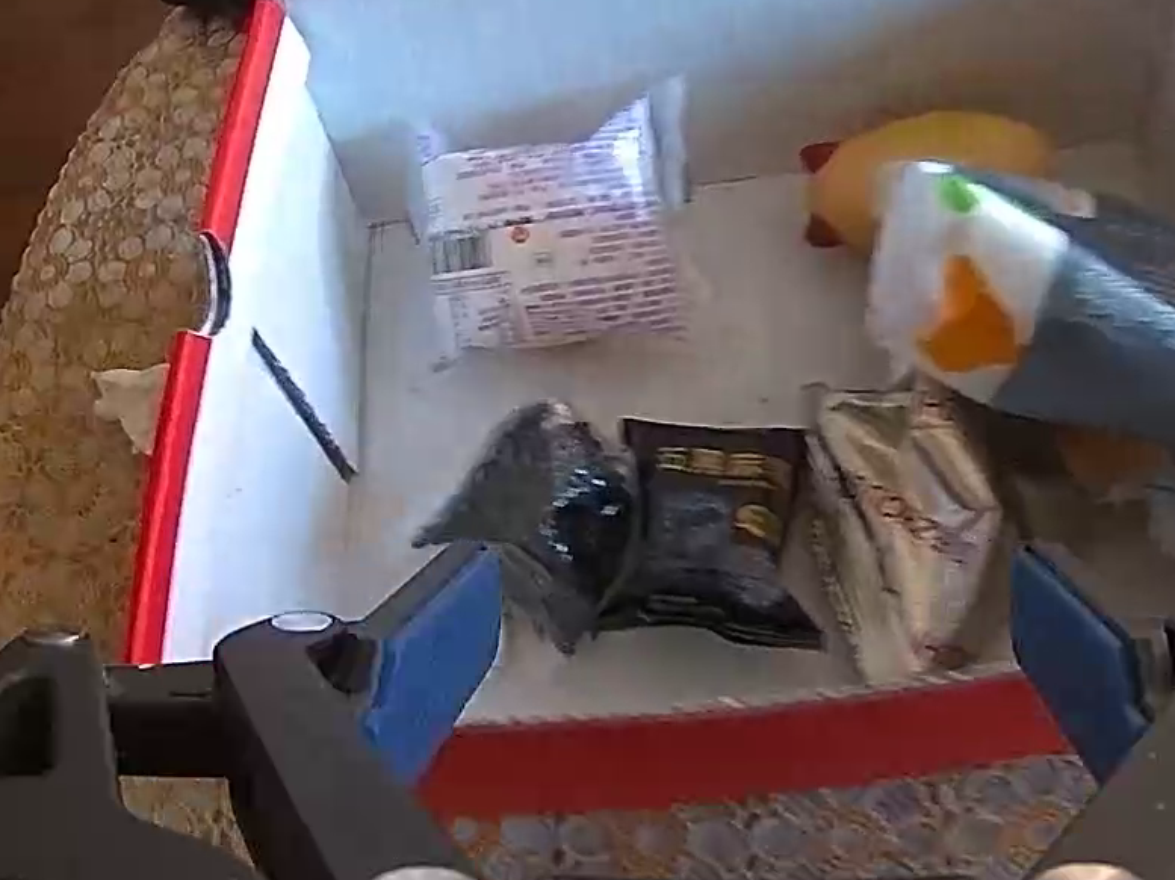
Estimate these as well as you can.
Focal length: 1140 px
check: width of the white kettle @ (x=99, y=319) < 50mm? This photo doesn't show any white kettle.
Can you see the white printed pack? yep
